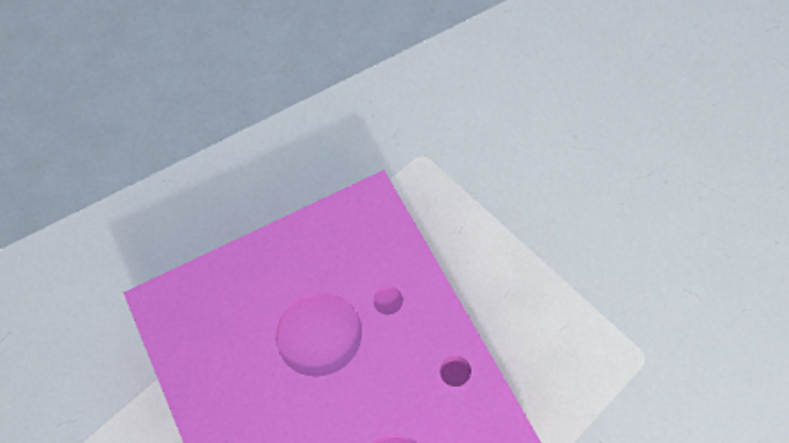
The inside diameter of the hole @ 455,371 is 0.7 inches.
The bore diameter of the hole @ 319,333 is 2.0 inches.
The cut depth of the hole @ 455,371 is 0.6 inches.
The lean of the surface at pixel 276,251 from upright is 90°.
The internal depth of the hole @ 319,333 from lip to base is 0.2 inches.
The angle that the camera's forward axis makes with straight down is 24°.
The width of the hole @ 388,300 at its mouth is 0.7 inches.
